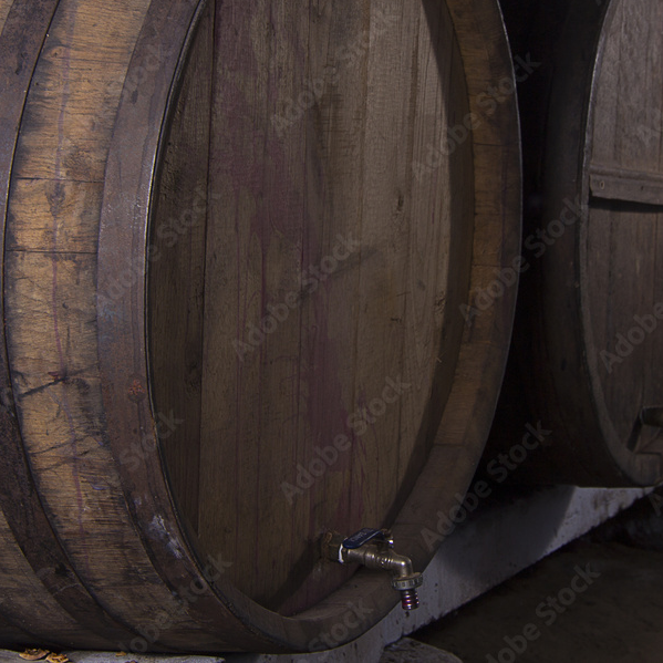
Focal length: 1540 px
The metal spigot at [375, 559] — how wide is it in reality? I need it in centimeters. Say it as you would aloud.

six centimetres

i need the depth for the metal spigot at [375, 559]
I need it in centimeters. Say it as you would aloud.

two hundred sixteen centimetres

